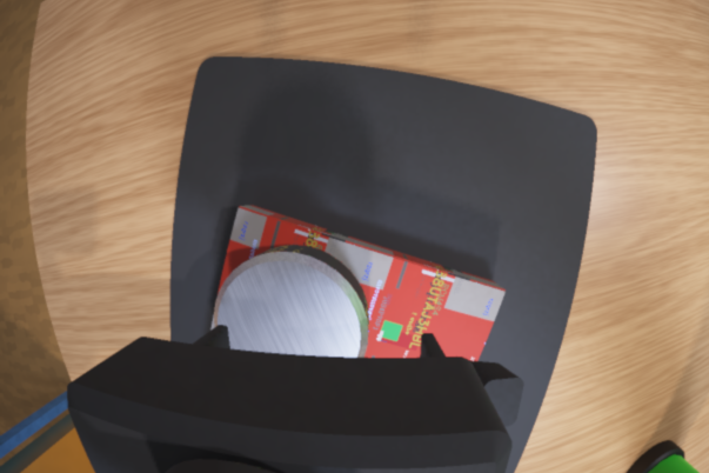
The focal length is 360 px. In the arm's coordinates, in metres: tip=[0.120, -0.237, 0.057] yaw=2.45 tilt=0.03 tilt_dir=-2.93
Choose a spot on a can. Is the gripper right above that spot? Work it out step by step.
Can: at (294, 305)
Going straight down, the gripper lands at: (328, 324)
Gap right in the picture ≈ -0.018 m
Gap up in the picture ≈ 0.010 m
Picture right, in the arm's axes = (cos(yaw), sin(yaw)) = (cos(2.45), sin(2.45)) = (-0.770, 0.638)
Picture up, in the arm's axes = (-sin(yaw), cos(yaw)) = (-0.638, -0.770)
Move = gap right * picture right + gap up * picture up = -0.018 * (-0.770, 0.638) + 0.010 * (-0.638, -0.770) = (0.007, -0.019) m
Target = tip + move = (0.120, -0.237) + (0.007, -0.019) = (0.127, -0.256) m
Distance to move = sqrt(0.007^2 + (-0.019)^2) = 0.02025 m
Lined up (within 0.02 m)? 0.02025 >= 0.02, so no
